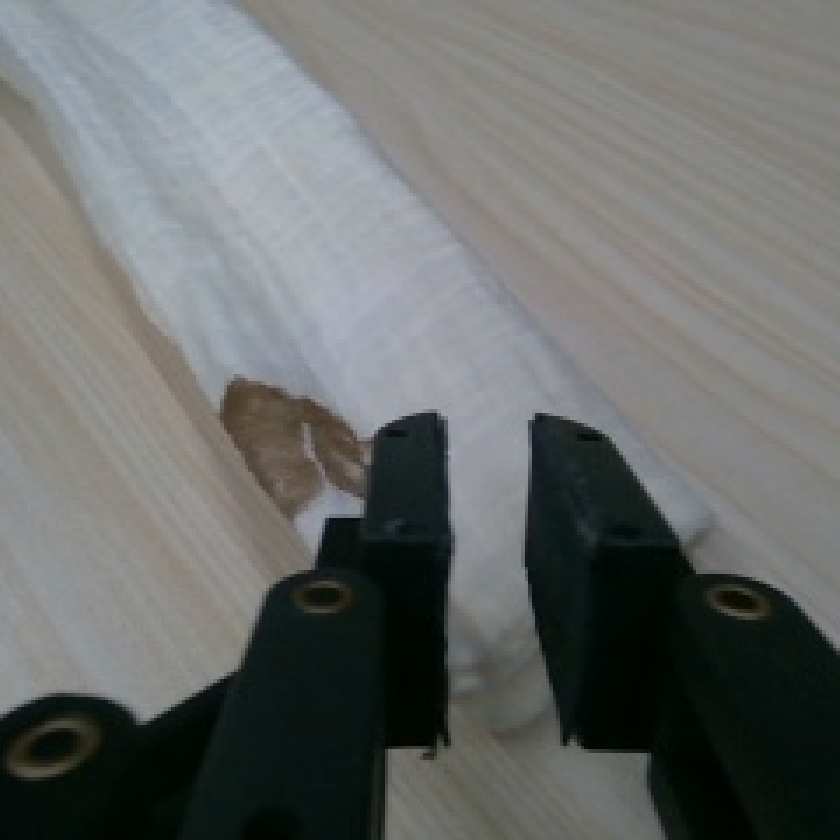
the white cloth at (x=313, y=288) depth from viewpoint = 0.188 m
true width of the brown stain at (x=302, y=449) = 0.022 m
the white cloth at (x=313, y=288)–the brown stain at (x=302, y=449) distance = 0.047 m
